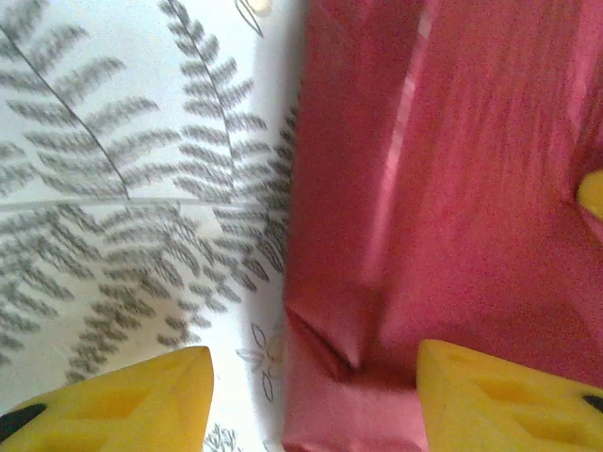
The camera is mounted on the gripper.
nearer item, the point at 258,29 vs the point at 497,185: The point at 258,29
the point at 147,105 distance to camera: 0.080 metres
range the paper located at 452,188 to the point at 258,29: 0.092 metres
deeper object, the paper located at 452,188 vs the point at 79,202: The paper located at 452,188
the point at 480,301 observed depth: 0.156 metres
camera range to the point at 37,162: 0.071 metres
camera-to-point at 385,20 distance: 0.106 metres
